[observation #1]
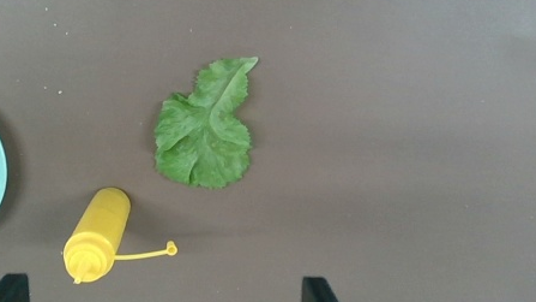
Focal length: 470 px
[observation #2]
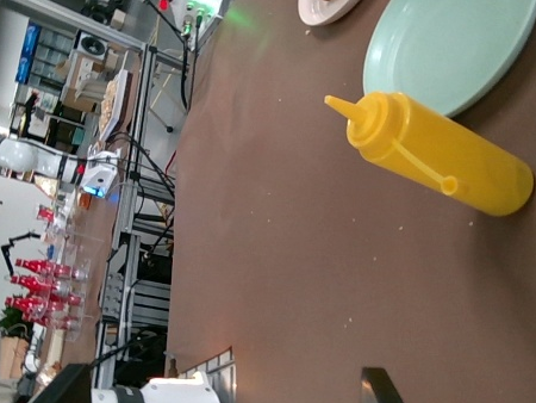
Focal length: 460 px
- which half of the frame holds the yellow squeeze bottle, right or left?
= right
